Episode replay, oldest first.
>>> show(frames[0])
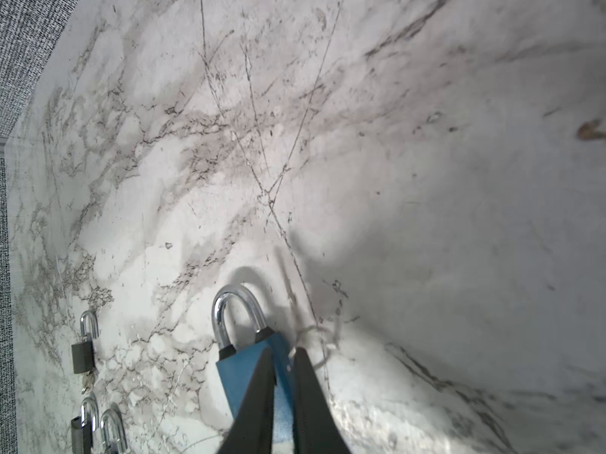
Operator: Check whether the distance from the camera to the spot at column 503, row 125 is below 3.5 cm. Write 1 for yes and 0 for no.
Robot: 0
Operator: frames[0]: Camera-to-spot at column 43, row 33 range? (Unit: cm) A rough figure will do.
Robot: 34 cm, roughly.
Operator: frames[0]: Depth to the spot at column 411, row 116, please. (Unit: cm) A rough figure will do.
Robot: Close to 9 cm.
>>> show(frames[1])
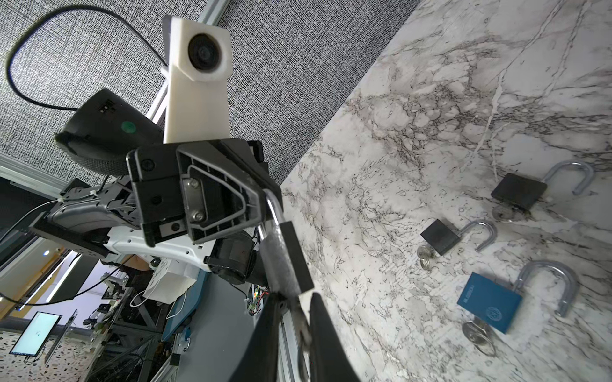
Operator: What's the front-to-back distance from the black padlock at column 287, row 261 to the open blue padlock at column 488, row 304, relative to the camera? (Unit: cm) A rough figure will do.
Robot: The gap is 10 cm.
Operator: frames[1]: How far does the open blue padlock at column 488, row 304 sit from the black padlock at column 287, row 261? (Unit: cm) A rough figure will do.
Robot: Close to 22 cm.
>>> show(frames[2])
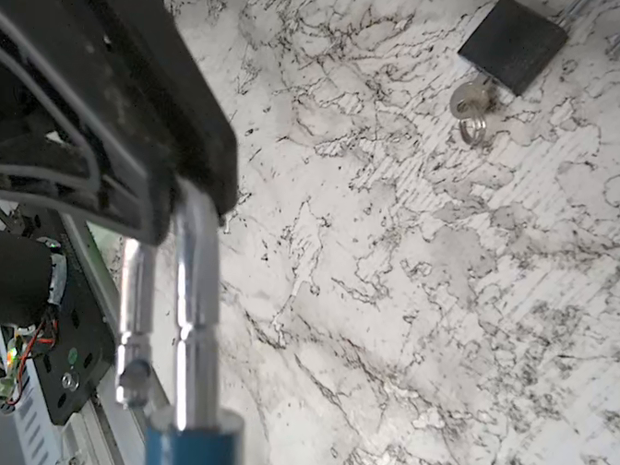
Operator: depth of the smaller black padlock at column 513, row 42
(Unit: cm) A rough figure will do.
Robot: Estimated at 26 cm.
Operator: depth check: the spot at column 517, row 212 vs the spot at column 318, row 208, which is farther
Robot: The spot at column 318, row 208 is farther.
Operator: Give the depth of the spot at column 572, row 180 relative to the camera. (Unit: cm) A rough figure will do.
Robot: Approximately 25 cm.
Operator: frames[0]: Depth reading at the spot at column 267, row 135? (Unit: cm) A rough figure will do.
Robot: That's 13 cm.
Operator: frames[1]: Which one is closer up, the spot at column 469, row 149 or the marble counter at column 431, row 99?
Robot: The spot at column 469, row 149 is in front.
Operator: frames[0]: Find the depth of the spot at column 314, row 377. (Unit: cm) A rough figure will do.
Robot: 8 cm or so.
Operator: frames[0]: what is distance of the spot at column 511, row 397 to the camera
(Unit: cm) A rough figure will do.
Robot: Looks like 8 cm.
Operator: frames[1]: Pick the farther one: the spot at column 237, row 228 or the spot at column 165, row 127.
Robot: I'd go with the spot at column 165, row 127.
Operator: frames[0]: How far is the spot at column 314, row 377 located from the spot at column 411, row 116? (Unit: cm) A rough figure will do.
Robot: Approximately 9 cm.
